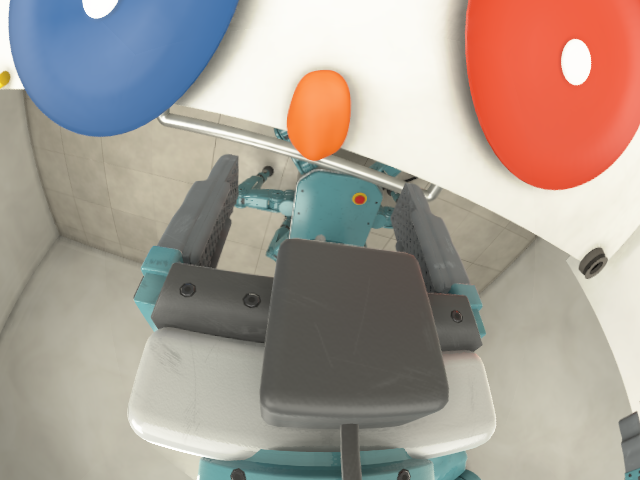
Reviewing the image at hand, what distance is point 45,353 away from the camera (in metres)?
0.862

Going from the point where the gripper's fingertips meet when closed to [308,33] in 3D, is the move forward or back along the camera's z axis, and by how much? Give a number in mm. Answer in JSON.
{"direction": "forward", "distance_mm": 34}

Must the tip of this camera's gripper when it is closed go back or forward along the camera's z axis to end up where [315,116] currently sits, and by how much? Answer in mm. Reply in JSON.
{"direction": "forward", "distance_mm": 62}

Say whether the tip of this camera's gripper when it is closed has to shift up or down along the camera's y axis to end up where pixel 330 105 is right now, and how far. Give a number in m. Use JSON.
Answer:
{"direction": "up", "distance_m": 0.083}

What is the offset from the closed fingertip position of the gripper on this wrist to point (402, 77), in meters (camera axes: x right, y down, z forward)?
(0.076, -0.120, 0.059)

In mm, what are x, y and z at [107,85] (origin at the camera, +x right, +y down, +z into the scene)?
(-225, -164, 196)

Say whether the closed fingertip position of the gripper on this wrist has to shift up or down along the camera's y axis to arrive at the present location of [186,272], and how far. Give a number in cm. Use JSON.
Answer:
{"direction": "down", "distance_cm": 3.9}

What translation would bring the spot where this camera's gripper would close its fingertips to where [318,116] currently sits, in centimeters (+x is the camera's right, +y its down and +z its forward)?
(-0.1, -7.5, 6.1)

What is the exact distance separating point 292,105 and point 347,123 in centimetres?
5.2

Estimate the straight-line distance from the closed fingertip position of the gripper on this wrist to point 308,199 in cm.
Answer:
71.9

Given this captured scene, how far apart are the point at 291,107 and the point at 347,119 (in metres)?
0.051

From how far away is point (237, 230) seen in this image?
1.319m

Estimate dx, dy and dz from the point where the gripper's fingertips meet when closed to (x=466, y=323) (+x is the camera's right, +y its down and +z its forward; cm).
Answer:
(4.5, 5.6, -8.1)

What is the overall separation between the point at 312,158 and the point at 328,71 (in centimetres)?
8.3

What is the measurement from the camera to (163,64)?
19.0 cm

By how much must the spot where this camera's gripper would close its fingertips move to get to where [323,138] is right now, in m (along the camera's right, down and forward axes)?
(0.003, -0.060, 0.076)

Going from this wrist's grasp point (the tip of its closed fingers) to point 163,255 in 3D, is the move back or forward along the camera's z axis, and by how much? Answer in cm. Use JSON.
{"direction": "back", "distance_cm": 7.3}

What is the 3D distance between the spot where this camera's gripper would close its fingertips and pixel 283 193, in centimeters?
78.3

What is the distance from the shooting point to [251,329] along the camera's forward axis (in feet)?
0.205

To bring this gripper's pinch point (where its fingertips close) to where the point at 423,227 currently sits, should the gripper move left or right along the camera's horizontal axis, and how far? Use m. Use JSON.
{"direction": "right", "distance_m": 0.049}
